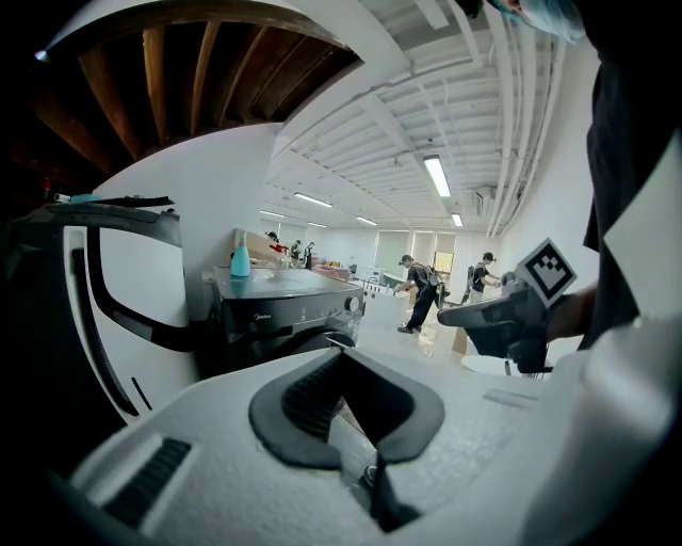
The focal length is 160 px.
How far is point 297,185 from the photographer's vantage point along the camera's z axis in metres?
3.79

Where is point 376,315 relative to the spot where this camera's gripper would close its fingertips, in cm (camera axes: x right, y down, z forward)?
(74.5, 88.0, 311.4)

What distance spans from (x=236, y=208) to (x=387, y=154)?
2264mm

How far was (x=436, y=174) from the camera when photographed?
5.987 feet

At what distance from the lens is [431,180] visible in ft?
7.80

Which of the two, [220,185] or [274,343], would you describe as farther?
[220,185]

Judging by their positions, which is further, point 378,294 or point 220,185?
point 378,294

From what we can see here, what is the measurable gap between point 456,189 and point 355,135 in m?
2.32

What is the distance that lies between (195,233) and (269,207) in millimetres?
4189

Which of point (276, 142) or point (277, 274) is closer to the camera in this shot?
point (277, 274)

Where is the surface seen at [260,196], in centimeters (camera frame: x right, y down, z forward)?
(-93.0, -85.7, 167.5)

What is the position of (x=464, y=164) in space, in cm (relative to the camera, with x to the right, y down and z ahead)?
(189.4, -161.6, 184.2)

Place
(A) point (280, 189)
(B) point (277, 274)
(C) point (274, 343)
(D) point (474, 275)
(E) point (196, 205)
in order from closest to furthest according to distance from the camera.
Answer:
(C) point (274, 343), (B) point (277, 274), (E) point (196, 205), (D) point (474, 275), (A) point (280, 189)

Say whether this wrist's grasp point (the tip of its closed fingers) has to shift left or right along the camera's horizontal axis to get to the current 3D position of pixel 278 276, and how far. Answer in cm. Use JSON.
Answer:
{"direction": "left", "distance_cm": 29.7}

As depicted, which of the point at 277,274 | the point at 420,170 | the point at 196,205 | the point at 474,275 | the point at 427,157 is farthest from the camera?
the point at 474,275

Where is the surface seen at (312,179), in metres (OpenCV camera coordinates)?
(-0.636, -2.091, 3.409)

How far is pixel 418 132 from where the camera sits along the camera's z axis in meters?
1.53

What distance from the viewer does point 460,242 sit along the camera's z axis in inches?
183.95

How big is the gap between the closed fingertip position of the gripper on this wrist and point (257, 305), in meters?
0.38

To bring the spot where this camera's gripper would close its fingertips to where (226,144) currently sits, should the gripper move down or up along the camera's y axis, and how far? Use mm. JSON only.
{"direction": "up", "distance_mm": 1328}

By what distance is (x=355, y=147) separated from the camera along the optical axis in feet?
6.93

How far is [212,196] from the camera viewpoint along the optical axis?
1.25 metres

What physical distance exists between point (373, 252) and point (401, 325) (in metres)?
2.96

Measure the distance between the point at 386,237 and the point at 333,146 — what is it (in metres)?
3.70

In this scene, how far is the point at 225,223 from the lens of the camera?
142.6cm

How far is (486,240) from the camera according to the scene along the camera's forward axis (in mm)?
4078

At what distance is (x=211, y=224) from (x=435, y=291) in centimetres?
346.3
